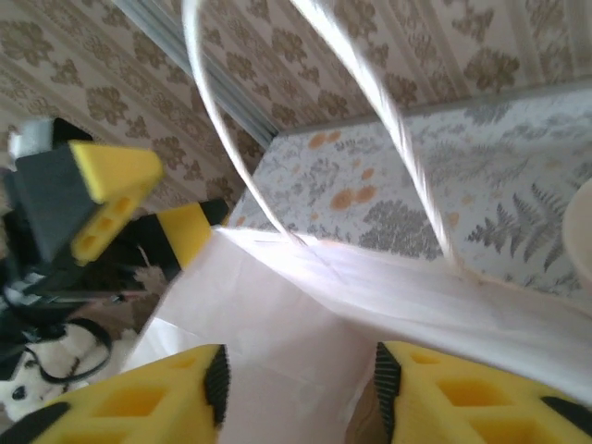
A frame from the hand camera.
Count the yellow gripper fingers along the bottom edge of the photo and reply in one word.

Two

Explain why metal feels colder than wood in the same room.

Metal conducts heat away from your skin faster than wood does.

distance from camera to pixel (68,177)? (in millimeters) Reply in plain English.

Its depth is about 169 millimetres.

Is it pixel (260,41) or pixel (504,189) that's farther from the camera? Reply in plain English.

Looks like pixel (260,41).

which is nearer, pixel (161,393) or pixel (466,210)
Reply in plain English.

Pixel (161,393) is closest.

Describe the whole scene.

An open white bag with a cord handle fills much of the view, with yellow and black gripper parts around it. Behind it are a pale surface with a leaf pattern and a wall with floral wallpaper. A white plush toy is partly visible in the lower left corner.

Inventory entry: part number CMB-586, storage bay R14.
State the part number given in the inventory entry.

CMB-586

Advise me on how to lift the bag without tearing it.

Lift it gently by its cord handle, keeping it upright and avoiding pulling on the thin sides.

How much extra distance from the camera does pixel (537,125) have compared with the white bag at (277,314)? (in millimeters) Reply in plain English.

Estimated 176 millimetres.

